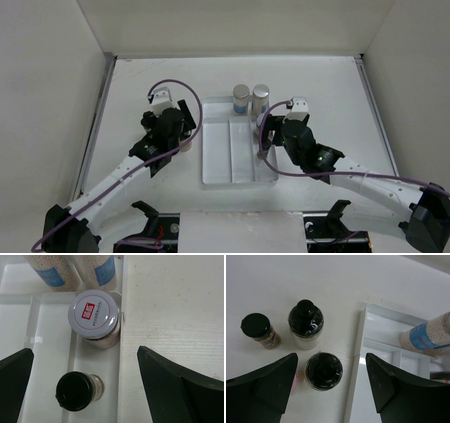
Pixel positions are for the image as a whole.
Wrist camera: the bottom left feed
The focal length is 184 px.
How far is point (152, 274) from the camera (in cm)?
33.0
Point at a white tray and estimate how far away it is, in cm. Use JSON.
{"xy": [1, 296], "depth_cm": 35.1}
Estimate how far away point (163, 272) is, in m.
0.33
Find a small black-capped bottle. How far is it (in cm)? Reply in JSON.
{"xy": [75, 390], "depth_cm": 19.2}
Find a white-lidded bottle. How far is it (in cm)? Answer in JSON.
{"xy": [94, 312], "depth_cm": 22.3}
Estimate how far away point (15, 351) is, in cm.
33.9
